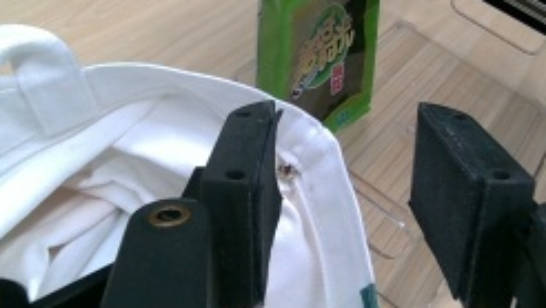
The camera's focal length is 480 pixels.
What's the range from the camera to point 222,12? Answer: Around 40.9 centimetres.
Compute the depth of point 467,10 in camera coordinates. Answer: Approximately 48.1 centimetres.
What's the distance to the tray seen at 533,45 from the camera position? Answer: Roughly 46.2 centimetres from the viewpoint.
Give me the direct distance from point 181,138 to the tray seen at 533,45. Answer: Around 39.6 centimetres.
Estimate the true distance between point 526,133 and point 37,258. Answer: Around 35.5 centimetres, point to point.
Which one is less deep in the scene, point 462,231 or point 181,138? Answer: Point 462,231 is closer.
